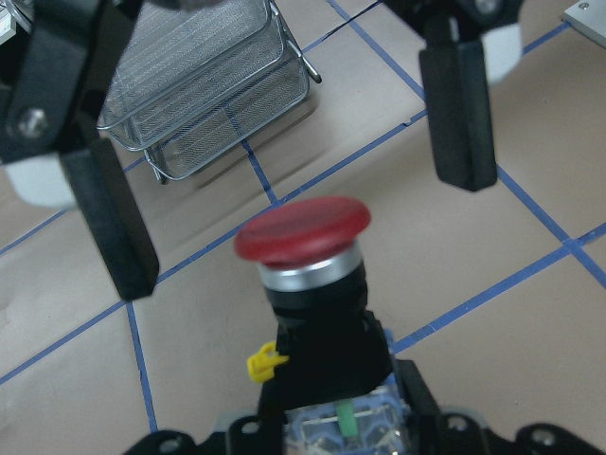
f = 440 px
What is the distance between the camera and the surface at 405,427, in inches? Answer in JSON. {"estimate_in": 5.1}
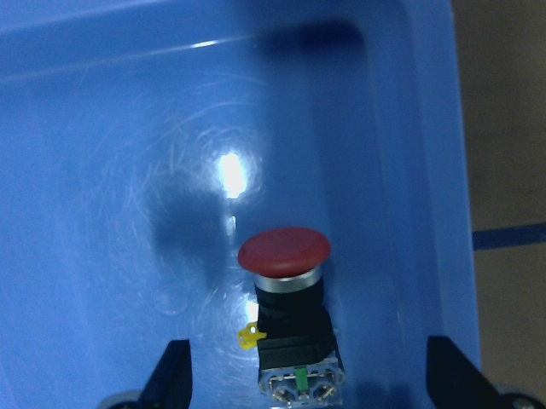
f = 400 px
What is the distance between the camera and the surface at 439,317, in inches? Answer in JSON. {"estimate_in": 7.2}
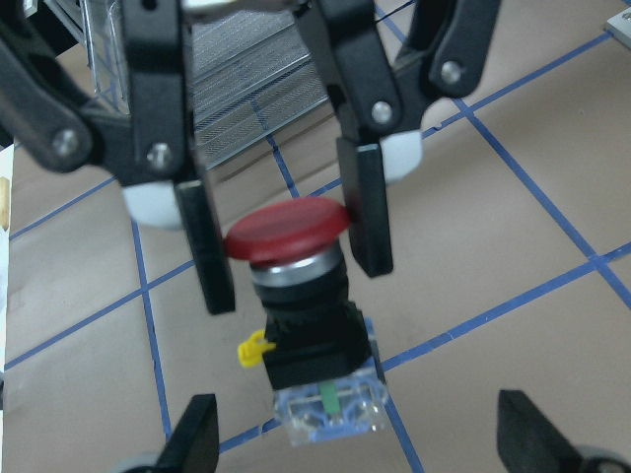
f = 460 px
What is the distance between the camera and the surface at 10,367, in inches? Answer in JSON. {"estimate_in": 25.3}
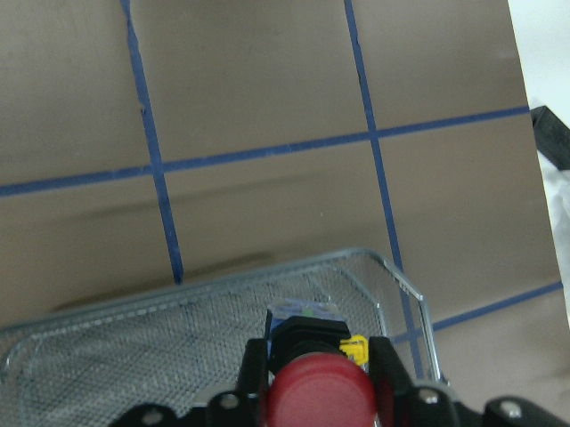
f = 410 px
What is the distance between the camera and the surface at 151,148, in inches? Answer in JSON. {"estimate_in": 15.7}
